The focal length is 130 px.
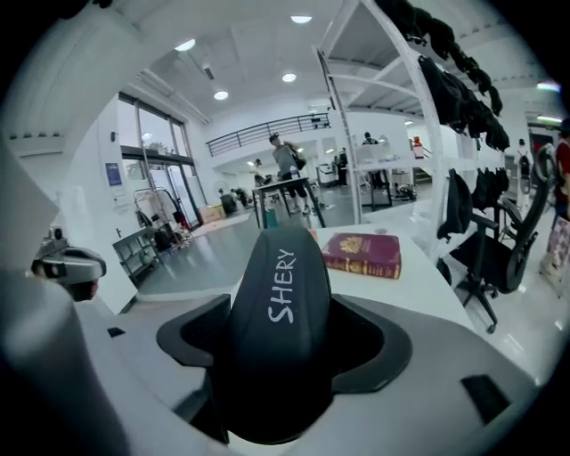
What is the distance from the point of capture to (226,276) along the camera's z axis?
1365 mm

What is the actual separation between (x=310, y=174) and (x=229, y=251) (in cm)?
511.8

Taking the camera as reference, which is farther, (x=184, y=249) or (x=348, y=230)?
(x=184, y=249)

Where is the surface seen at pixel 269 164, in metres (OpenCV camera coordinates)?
(-0.643, -2.815, 5.699)

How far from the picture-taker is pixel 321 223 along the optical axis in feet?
5.061

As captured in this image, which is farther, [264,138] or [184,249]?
[264,138]

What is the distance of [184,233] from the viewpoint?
113.95 inches

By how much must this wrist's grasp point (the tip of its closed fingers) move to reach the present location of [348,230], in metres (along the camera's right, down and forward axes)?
(0.306, -0.039, 0.479)

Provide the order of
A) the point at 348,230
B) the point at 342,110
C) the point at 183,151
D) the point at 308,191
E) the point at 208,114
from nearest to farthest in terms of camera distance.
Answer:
the point at 348,230 → the point at 342,110 → the point at 308,191 → the point at 183,151 → the point at 208,114

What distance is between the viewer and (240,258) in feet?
5.459

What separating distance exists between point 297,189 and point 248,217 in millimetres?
1668

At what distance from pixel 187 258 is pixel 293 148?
2872mm

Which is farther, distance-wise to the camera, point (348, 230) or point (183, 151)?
point (183, 151)

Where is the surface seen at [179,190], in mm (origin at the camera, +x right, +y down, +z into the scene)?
(-3209, -1139, 3470)

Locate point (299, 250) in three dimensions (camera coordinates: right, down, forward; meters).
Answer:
(0.012, 0.018, 0.104)

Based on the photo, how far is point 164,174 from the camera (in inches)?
114.05

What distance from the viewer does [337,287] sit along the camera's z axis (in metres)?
0.314

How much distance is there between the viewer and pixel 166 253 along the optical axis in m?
2.332

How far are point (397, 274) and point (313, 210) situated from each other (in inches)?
101.91

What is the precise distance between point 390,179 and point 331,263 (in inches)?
158.25

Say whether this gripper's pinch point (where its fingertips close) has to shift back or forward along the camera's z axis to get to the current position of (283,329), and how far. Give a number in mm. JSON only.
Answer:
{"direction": "back", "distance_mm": 37}

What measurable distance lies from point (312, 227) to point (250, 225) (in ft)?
4.762

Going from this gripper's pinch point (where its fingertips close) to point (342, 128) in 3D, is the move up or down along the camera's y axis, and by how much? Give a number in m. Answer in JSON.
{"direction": "up", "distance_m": 0.718}

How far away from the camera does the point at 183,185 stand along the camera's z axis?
12.037 feet

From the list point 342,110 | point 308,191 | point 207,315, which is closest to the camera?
point 207,315

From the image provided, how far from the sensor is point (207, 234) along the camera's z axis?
306.8 cm

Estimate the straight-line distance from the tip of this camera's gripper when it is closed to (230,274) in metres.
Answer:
1.482
